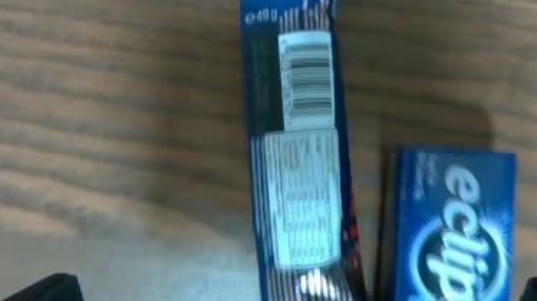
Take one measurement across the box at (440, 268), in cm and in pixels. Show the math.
Physical size: about 3.8 cm
Endpoints: (388, 266), (510, 271)
Apparent size = sqrt((510 - 388)^2 + (271 - 266)^2) = 122 px
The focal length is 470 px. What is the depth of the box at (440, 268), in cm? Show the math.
Depth = focal length * physical size / apparent size = 470 * 3.8 / 122 = 14.6 cm
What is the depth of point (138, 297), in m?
0.167
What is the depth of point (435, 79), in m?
0.171
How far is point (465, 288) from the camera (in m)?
0.144
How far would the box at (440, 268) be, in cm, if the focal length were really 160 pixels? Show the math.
Depth = focal length * physical size / apparent size = 160 * 3.8 / 122 = 5.0 cm
